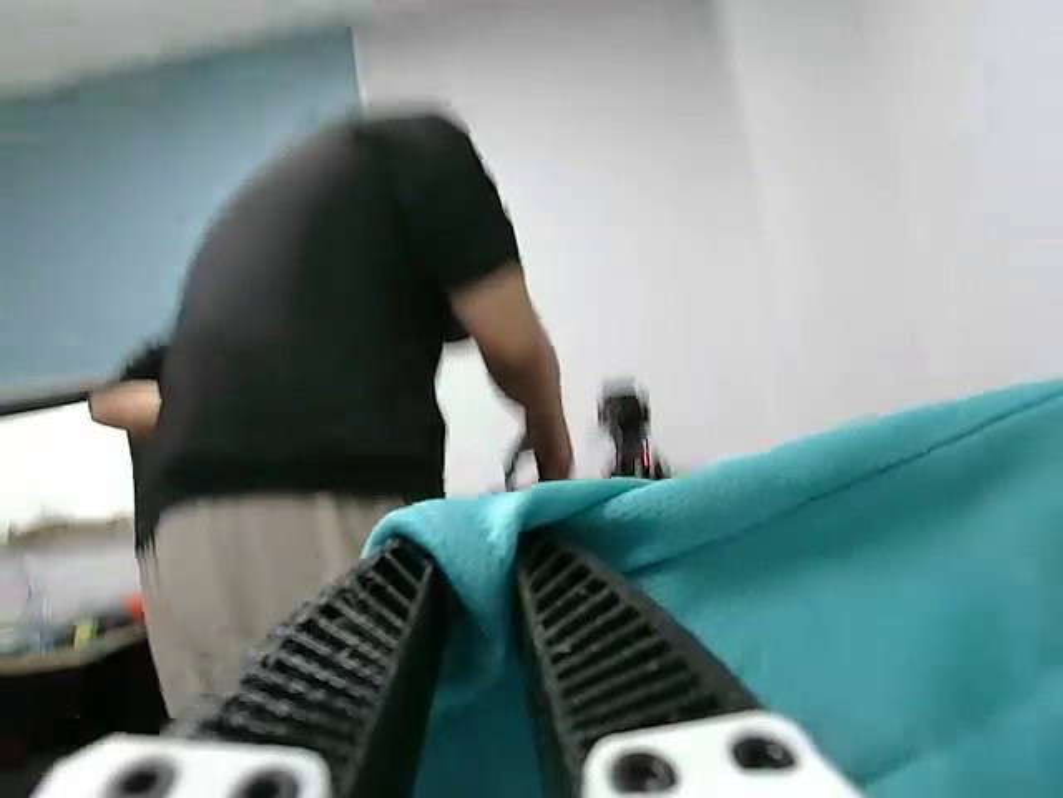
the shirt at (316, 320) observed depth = 71.6 centimeters
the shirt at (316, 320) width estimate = 27.5 centimeters
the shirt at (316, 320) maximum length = 38.8 centimeters
